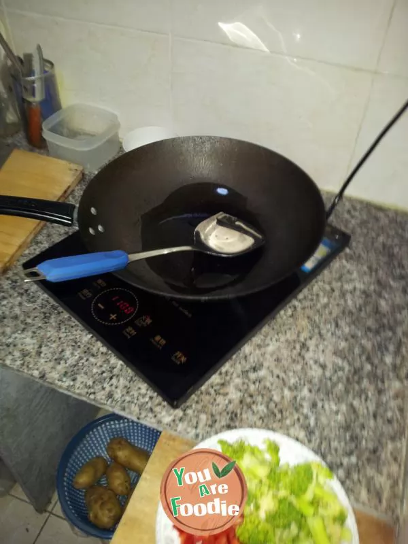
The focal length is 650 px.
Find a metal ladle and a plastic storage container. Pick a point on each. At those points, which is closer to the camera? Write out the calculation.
Metal ladle: pixel (205, 241), depth ~ 98.0 cm
Plastic storage container: pixel (83, 135), depth ~ 122.0 cm
Depths: 98.0 < 122.0
Answer: metal ladle
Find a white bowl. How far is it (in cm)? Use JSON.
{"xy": [146, 137], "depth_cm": 115.9}
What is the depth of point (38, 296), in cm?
95.6
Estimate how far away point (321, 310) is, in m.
0.963
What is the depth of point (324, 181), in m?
1.138
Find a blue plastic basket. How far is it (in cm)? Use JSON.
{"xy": [93, 449], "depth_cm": 131.5}
